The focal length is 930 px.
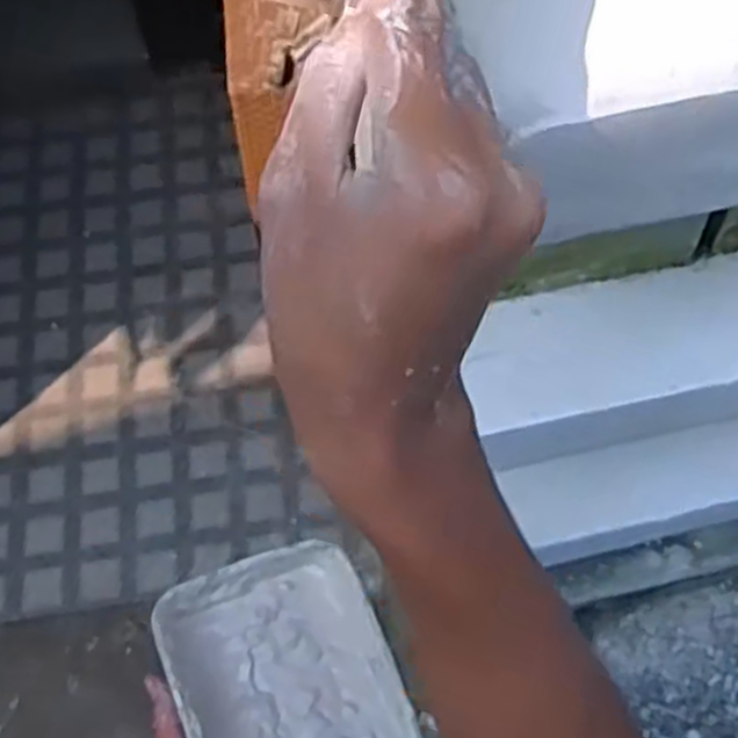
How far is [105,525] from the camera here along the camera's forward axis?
173.1 centimetres

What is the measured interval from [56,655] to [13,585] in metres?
0.16

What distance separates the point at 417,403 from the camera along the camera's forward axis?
266mm

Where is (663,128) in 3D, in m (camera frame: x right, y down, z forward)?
(0.107, -0.088, 0.332)

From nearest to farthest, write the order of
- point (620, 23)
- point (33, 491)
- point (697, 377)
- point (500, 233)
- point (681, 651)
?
point (500, 233) → point (620, 23) → point (697, 377) → point (681, 651) → point (33, 491)

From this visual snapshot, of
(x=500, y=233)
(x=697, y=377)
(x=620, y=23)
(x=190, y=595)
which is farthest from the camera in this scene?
(x=697, y=377)

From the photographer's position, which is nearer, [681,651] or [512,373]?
[512,373]

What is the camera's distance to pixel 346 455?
0.879 ft

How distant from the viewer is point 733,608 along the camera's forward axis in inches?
61.12

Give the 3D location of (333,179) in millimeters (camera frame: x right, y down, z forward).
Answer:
(-9, -50, 245)

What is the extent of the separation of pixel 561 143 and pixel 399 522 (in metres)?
0.15

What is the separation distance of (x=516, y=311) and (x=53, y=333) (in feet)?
4.94

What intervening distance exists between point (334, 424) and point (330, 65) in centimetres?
9.8

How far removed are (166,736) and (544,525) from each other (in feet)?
1.32

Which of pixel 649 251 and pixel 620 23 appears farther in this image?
pixel 649 251

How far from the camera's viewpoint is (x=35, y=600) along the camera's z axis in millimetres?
1649

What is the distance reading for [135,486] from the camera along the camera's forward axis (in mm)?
1768

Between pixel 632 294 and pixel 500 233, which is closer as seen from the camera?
pixel 500 233

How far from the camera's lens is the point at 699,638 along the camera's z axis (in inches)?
60.42

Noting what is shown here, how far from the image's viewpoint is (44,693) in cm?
156.6

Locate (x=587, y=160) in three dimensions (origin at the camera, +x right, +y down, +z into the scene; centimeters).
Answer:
(8.1, -7.7, 33.7)

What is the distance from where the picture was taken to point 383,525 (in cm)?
28.0

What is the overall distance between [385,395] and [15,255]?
6.405 ft
